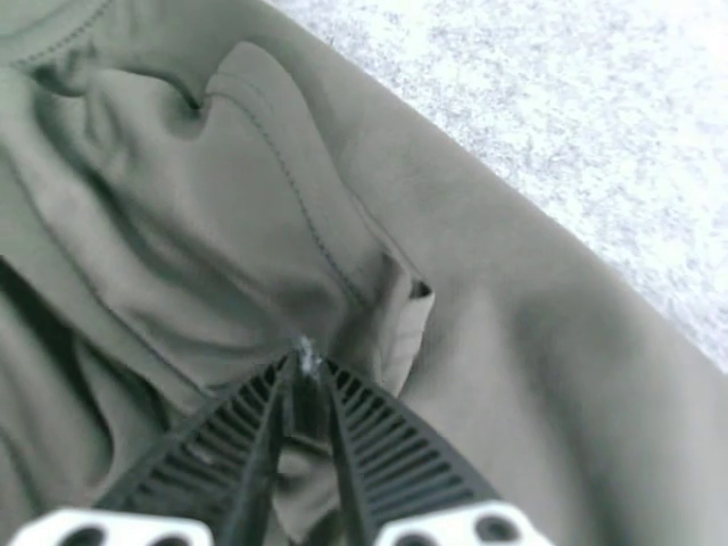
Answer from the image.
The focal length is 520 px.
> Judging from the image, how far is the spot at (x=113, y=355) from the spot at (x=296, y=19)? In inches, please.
5.0 in
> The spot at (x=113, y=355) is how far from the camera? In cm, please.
12.7 cm
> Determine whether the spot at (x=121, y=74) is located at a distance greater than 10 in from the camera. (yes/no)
No
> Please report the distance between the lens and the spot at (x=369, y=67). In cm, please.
17.9 cm
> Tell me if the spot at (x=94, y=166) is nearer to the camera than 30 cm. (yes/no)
Yes
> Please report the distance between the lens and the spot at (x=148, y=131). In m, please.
0.141 m
